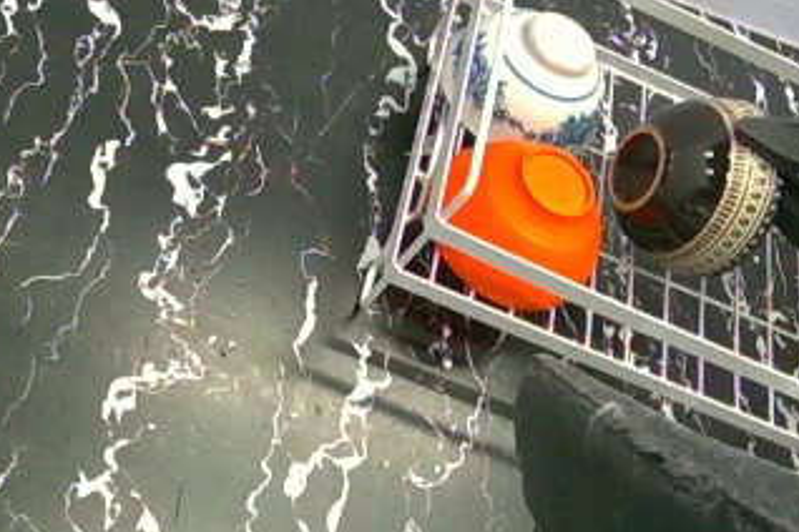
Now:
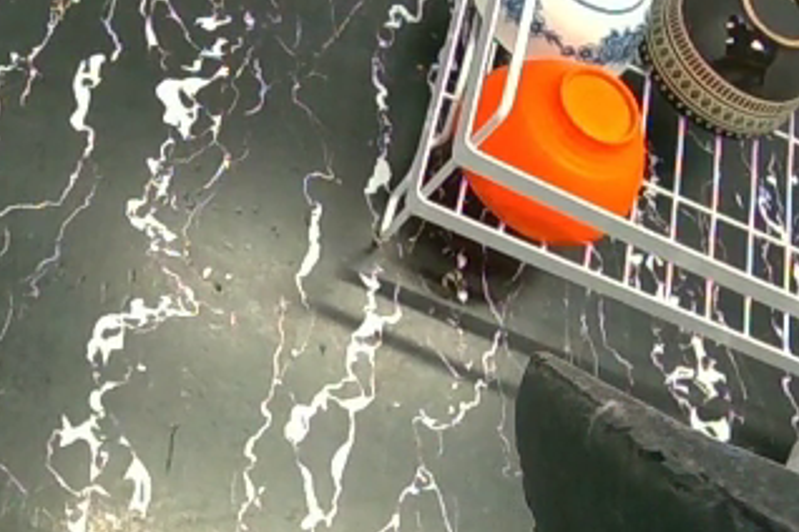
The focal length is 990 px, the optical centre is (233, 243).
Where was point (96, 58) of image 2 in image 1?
[112, 143]
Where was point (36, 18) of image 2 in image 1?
[57, 107]
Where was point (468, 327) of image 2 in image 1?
[452, 393]
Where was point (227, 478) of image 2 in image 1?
[230, 529]
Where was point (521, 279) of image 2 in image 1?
[501, 348]
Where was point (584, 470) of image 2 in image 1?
on the gripper
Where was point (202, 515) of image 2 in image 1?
out of view
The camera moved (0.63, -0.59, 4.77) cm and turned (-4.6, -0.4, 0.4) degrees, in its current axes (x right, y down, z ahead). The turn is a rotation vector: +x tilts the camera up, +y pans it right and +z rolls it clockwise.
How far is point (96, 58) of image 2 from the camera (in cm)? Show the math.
In image 1: (112, 143)
Lens distortion: small
Without the rotation = (112, 143) rotated by (4.6, 0.4, -0.4) degrees = (117, 63)
Disparity in x = 117 − 96 = 21 px
Pixels from centre = 117 − 233 = -116 px
Depth = (focal length × move right − pixels from centre × move ahead) / disparity = (990 × 0.63 − (-116) × 4.77) / 21 = (623.7 − (-553.32)) / 21 = 1177.02 / 21 = 56.0 cm
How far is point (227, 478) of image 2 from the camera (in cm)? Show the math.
In image 1: (230, 529)
Lens distortion: small
Without the rotation = (230, 529) rotated by (4.6, 0.4, -0.4) degrees = (239, 445)
Disparity in y = 445 − 478 = -33 px
Pixels from centre = 445 − 243 = 202 px
Depth = (focal length × move down − pixels from centre × move ahead) / disparity = (990 × (-0.59) − 202 × 4.77) / (-33) = (-584.1 − 963.54) / (-33) = -1547.64 / (-33) = 46.9 cm
